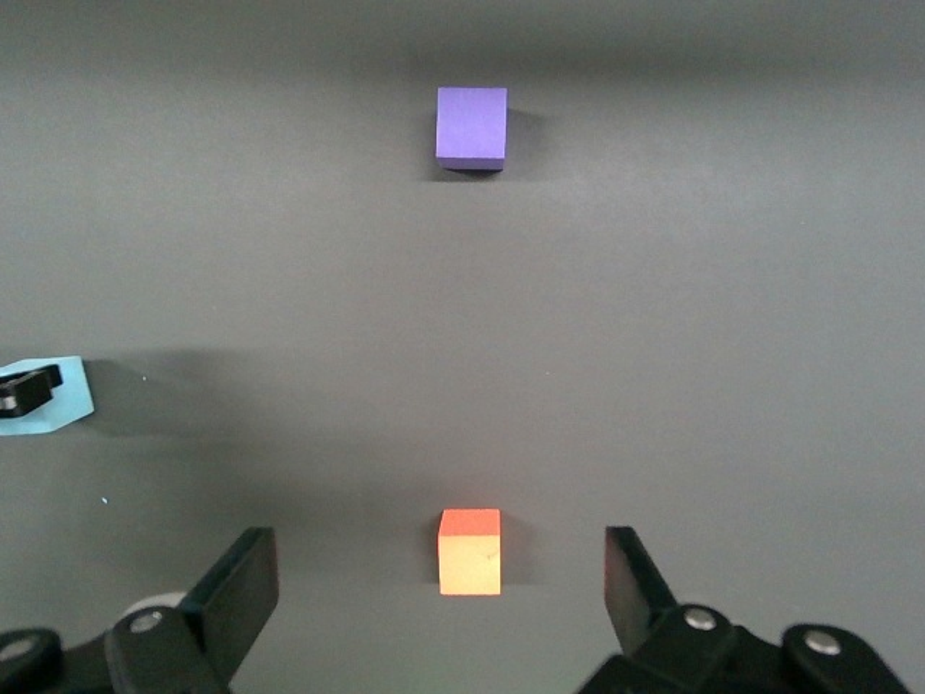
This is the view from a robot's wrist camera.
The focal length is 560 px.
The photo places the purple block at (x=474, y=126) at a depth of 50 cm.
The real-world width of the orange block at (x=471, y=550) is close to 6 cm.
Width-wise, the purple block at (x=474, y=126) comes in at 6 cm.
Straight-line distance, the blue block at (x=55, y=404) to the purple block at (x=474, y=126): 49 cm.
